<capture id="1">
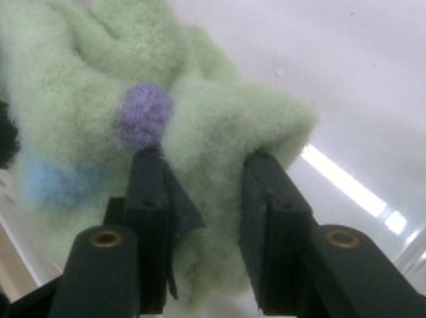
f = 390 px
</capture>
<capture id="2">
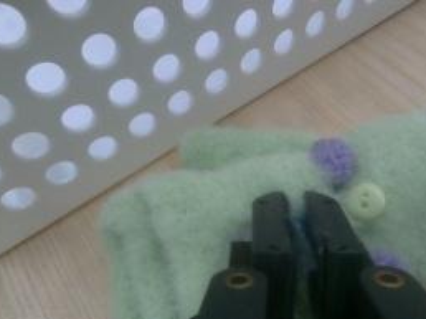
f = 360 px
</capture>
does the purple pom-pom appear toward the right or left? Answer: right
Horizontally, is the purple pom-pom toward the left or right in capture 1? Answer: left
